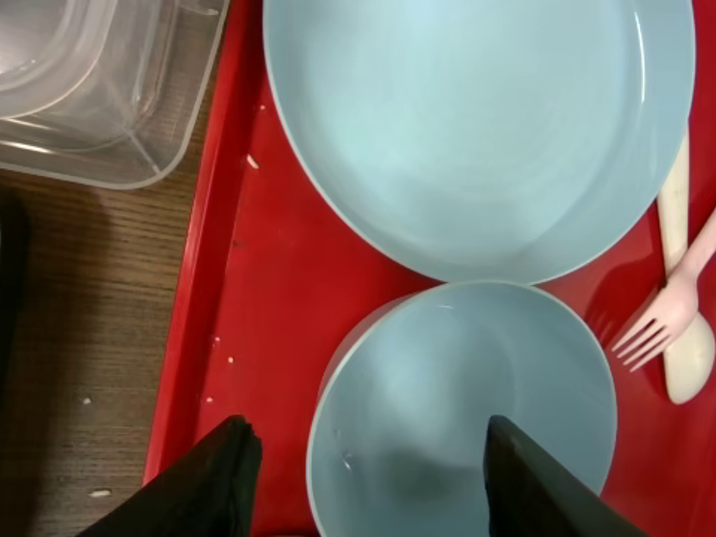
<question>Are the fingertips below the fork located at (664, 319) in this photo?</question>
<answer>yes</answer>
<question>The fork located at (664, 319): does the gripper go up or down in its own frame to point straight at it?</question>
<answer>down</answer>
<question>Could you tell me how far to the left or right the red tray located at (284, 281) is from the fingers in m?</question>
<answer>left 0.03 meters</answer>
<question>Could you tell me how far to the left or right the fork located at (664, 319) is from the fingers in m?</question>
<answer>right 0.14 meters</answer>
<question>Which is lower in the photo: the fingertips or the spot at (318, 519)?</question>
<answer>the spot at (318, 519)</answer>
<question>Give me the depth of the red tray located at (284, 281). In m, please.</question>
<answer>approximately 0.19 meters</answer>
